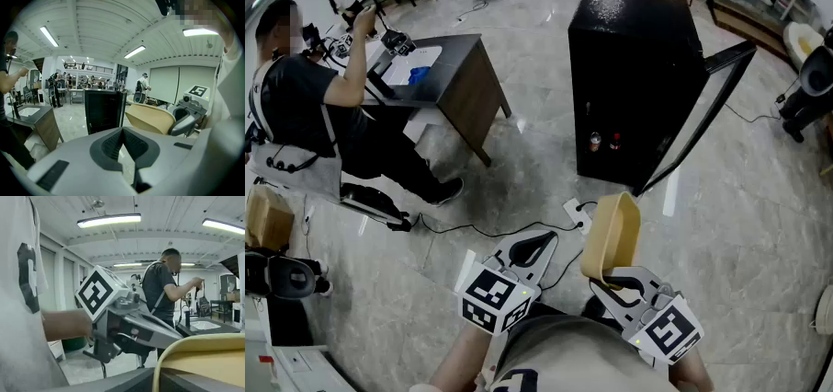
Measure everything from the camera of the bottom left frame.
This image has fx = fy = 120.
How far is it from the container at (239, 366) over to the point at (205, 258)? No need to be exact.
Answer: 511 cm
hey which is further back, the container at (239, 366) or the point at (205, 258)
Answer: the point at (205, 258)
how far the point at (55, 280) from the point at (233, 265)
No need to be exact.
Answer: 634 cm
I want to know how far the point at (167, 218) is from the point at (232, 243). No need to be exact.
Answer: 235 cm
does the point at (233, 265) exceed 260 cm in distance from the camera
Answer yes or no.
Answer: yes
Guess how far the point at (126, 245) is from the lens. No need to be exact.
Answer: 380 cm
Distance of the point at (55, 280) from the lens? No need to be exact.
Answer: 320 cm
